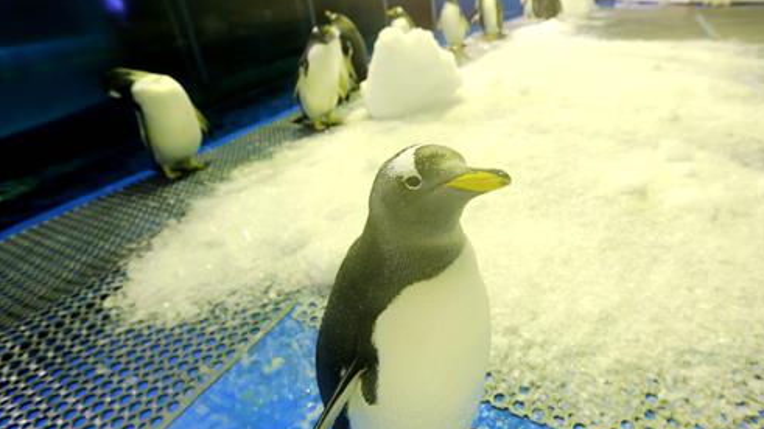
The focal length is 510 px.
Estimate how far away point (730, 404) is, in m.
0.87
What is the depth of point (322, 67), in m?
2.59
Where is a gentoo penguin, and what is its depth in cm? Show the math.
Position in the image: (162, 118)
Edge pixels: (126, 69), (198, 168)
Apparent size = sqrt((198 - 126)^2 + (168 - 69)^2) = 122 px
Physical size ≈ 51.0 cm
Depth = focal length * physical size / apparent size = 510 * 51.0 / 122 = 213.2 cm
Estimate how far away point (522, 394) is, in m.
0.94
